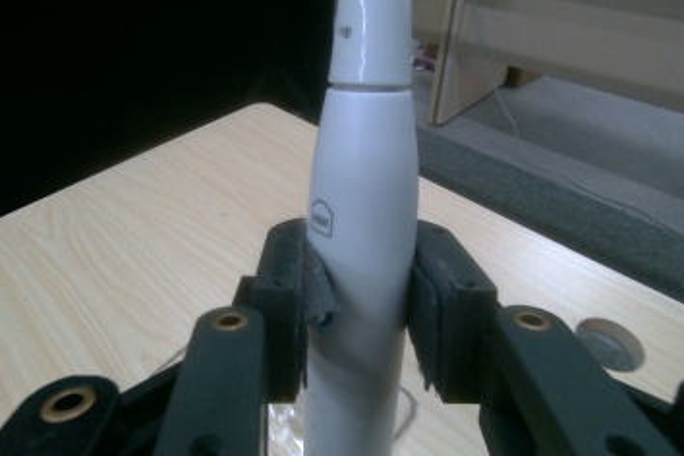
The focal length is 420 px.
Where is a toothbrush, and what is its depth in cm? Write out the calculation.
Position in the image: (362, 244)
Endpoints: (307, 222), (416, 226)
Span in the image = √((416 - 307)² + (226 - 222)²) = 109 px
Actual span ≈ 2.3 cm
Depth = focal length · actual span / span in the image = 420 · 2.3 / 109 = 8.9 cm
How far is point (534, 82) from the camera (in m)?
1.923
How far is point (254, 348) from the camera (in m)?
0.062
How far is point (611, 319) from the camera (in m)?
0.357
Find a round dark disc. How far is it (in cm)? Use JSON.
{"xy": [609, 342], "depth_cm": 34.9}
